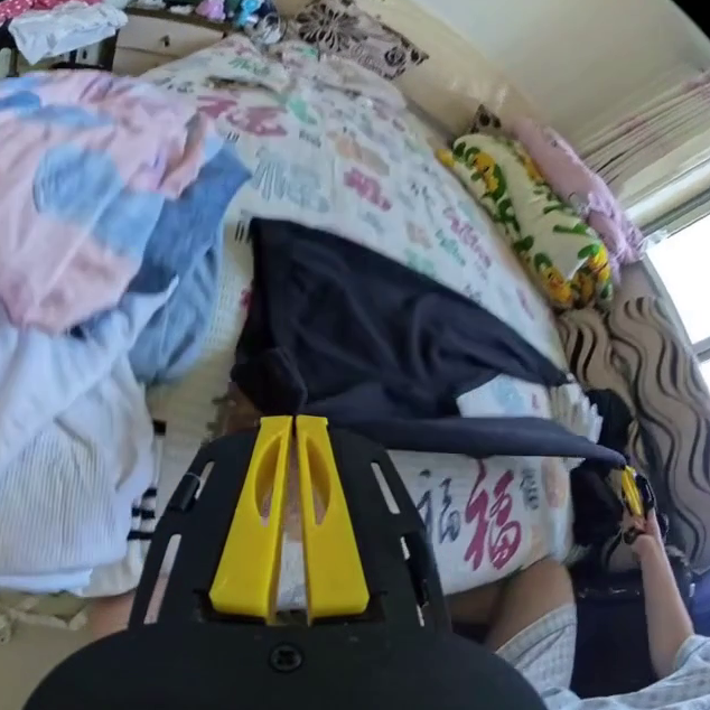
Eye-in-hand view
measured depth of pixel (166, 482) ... 7.5 inches
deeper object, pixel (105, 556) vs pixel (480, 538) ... pixel (480, 538)
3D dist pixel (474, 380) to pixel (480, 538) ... 9.9 inches
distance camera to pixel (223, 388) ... 10.4 inches
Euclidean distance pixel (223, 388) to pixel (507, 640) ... 22.5 inches
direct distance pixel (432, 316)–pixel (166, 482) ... 17.2 inches
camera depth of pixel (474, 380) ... 20.4 inches
